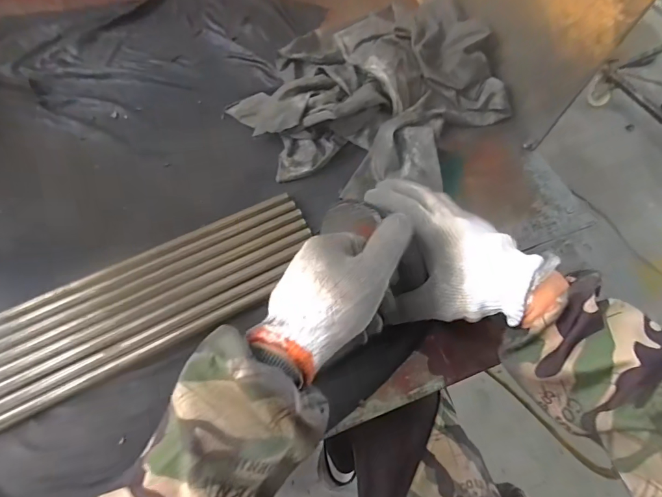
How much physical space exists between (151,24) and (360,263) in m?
0.582

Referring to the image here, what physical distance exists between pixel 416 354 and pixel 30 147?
53.8 centimetres

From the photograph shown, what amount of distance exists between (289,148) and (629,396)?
1.370 feet

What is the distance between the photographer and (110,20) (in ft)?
1.960

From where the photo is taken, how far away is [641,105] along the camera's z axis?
4.480 feet

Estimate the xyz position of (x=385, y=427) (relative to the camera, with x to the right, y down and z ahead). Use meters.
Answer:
(0.064, 0.211, 0.451)

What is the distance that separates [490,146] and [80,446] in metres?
0.578

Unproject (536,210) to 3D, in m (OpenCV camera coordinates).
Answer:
(0.255, -0.047, 0.469)

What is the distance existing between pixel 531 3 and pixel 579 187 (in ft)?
3.918

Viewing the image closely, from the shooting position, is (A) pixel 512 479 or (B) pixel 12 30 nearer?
(B) pixel 12 30

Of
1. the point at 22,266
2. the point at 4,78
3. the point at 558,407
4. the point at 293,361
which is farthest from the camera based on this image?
the point at 4,78

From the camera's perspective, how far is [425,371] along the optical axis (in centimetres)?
38.7

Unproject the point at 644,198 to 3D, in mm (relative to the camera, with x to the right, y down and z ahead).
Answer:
(1171, -189, 1420)

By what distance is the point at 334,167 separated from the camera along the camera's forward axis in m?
0.488

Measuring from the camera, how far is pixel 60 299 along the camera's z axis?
1.259 ft

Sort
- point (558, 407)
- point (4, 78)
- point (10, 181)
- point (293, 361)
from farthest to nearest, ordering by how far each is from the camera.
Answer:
point (4, 78) > point (10, 181) > point (558, 407) > point (293, 361)

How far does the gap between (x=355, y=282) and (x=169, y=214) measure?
0.289m

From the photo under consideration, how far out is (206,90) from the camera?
21.22 inches

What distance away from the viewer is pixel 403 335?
15.96 inches

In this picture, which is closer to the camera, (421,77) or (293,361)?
(293,361)

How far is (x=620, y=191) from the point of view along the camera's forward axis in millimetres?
1463

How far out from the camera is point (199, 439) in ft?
0.678

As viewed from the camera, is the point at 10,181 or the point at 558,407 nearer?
the point at 558,407
